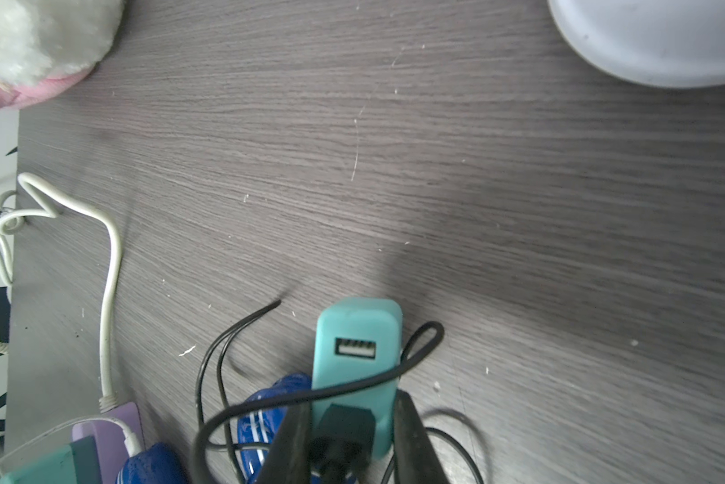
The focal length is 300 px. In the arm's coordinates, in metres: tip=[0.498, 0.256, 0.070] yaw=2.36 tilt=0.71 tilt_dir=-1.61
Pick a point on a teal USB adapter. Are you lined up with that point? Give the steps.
Teal USB adapter: at (357, 365)
Going straight down, the gripper lands at: (367, 406)
Error right in the picture ≈ 0.000 m
Error up in the picture ≈ 0.014 m
Picture right, in the arm's axes = (cos(yaw), sin(yaw)) = (cos(2.36), sin(2.36)) = (-0.710, 0.704)
Picture up, in the arm's axes = (-sin(yaw), cos(yaw)) = (-0.704, -0.710)
Move = error right · picture right + error up · picture up = 0.000 · (-0.710, 0.704) + 0.014 · (-0.704, -0.710) = (-0.010, -0.010) m
New position = tip + move = (0.498, 0.256) + (-0.010, -0.010) = (0.488, 0.246) m
Distance to move = √((-0.010)² + (-0.010)²) = 0.014 m
Lined up (within 0.02 m)? 0.014 < 0.02, so yes
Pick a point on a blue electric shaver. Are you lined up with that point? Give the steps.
Blue electric shaver: at (256, 428)
Going straight down, the gripper lands at: (367, 406)
Error right in the picture ≈ -0.078 m
Error up in the picture ≈ -0.039 m
Picture right, in the arm's axes = (cos(yaw), sin(yaw)) = (cos(2.36), sin(2.36)) = (-0.710, 0.704)
Picture up, in the arm's axes = (-sin(yaw), cos(yaw)) = (-0.704, -0.710)
Move = error right · picture right + error up · picture up = -0.078 · (-0.710, 0.704) + (-0.039) · (-0.704, -0.710) = (0.083, -0.027) m
New position = tip + move = (0.498, 0.256) + (0.083, -0.027) = (0.581, 0.229) m
Distance to move = √(0.083² + (-0.027)²) = 0.087 m
Lined up (within 0.02 m)? 0.087 ≥ 0.02, so no
